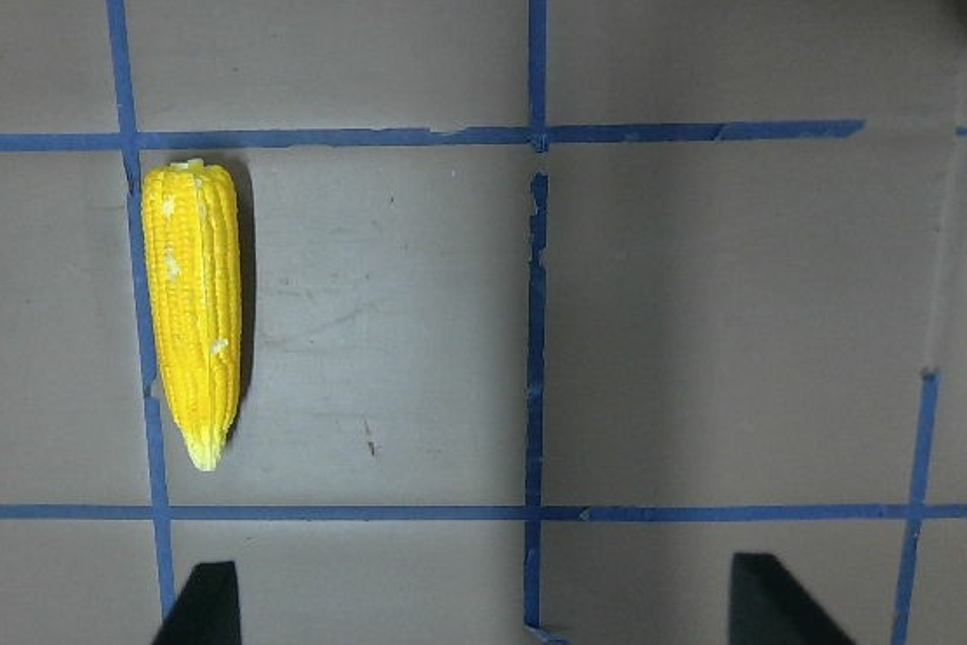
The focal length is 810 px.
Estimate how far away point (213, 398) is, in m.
0.466
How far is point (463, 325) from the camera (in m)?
0.491
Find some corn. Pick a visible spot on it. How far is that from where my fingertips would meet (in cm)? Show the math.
Where the fingertips would meet: pixel (477, 577), depth ≈ 16.0 cm
Corn: pixel (192, 246), depth ≈ 43.9 cm
Ahead = object depth − fingertip depth = 43.9 − 16.0 = 27.9 cm
Right of the fingertips ≈ -13.4 cm
Down from the fingertips ≈ -8.1 cm
Straight-line distance = √(ahead² + right² + down²) = √(27.9² + (-13.4)² + (-8.1)²) = 32.0 cm
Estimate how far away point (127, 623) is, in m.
0.544
